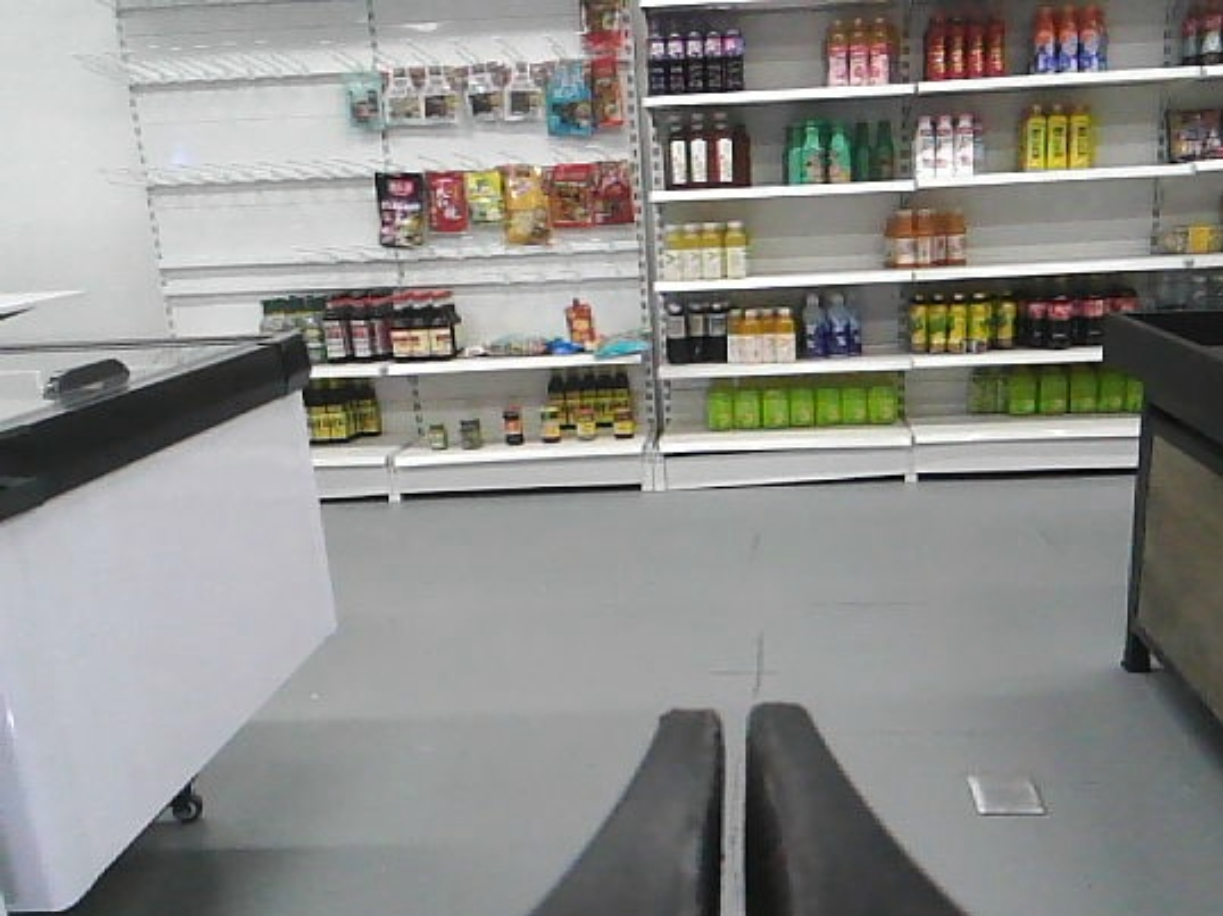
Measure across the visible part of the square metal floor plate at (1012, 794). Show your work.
Physical size ~ 11.5 cm
Opposite edges: (971, 794), (1040, 794)
Size in the image = 1040 - 971 = 69 px
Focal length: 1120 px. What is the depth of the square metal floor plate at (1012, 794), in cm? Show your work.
Depth = focal length * physical size / size in the image = 1120 * 11.5 / 69 = 186.7 cm
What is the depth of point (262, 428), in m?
1.671
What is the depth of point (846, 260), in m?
4.039
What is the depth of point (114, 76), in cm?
390.7
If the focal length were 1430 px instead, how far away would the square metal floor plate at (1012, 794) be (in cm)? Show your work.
Depth = focal length * physical size / size in the image = 1430 * 11.5 / 69 = 238.3 cm
